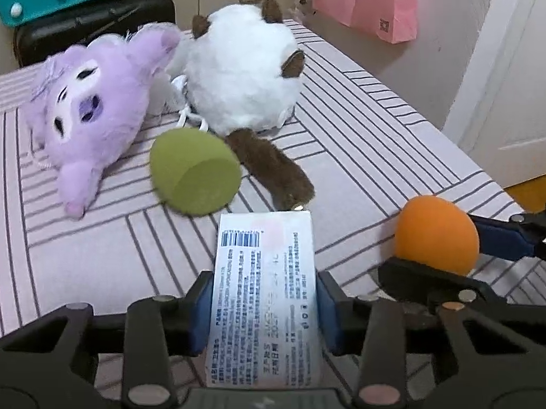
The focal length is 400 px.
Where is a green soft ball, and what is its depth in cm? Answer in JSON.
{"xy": [194, 169], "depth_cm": 17.6}
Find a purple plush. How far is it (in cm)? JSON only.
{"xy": [86, 110], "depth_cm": 19.2}
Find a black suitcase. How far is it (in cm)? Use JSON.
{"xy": [121, 12], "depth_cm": 71.7}
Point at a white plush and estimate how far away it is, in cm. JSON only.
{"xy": [235, 84], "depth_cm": 21.2}
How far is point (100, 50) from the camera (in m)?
0.202
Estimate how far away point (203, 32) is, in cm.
22.1
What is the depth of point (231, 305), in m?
0.142
